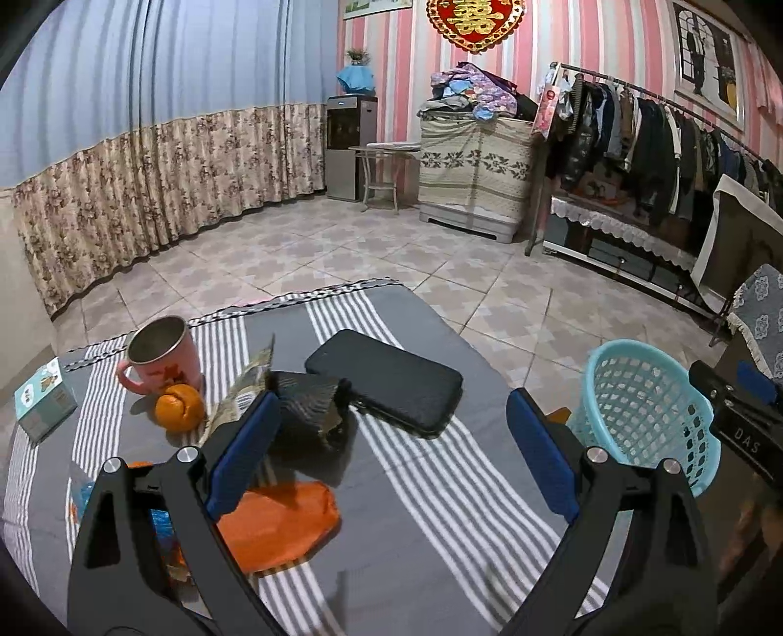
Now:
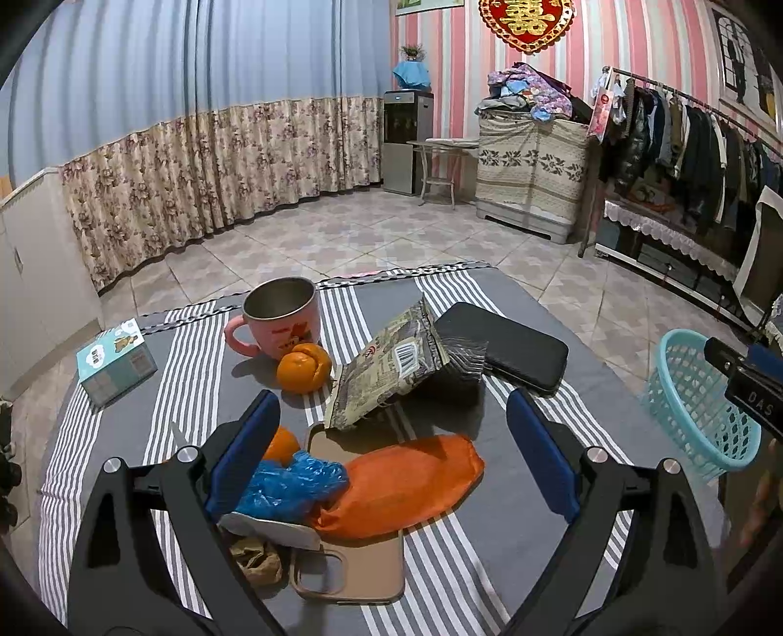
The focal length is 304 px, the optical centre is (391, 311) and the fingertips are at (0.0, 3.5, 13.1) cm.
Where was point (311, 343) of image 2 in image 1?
[185, 383]
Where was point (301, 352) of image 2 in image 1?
[171, 395]
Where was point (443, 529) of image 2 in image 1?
[295, 576]
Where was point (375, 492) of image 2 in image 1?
[224, 536]
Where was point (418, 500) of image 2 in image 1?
[266, 547]
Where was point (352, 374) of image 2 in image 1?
[217, 415]
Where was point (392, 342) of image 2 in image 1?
[236, 390]
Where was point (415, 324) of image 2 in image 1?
[257, 371]
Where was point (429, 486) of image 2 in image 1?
[278, 534]
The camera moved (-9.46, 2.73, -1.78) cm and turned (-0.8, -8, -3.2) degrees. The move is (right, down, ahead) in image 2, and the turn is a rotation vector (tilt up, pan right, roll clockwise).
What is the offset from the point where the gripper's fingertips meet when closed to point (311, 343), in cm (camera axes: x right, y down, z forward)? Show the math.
Same point in image 1: (185, 383)
Lens distortion: too large to triangulate
Depth by eye ~ 30.3 cm
Right of the camera ~ -8.1 cm
Down from the camera ~ 3.3 cm
From the fingertips = (right, down, depth) - fingertips = (-8.1, 3.3, 30.3) - (0.0, 3.5, 13.1) = (-8.1, -0.2, 17.2) cm
Between the fingers? no
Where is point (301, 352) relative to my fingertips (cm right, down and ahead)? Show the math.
Same point in image 1: (171, 395)
Lens distortion: too large to triangulate
Depth by eye ~ 26.5 cm
Right of the camera ~ -8.1 cm
Down from the camera ~ 3.7 cm
From the fingertips = (right, down, depth) - fingertips = (-8.1, 3.7, 26.5) - (0.0, 3.5, 13.1) = (-8.1, 0.2, 13.4) cm
Between the fingers? no
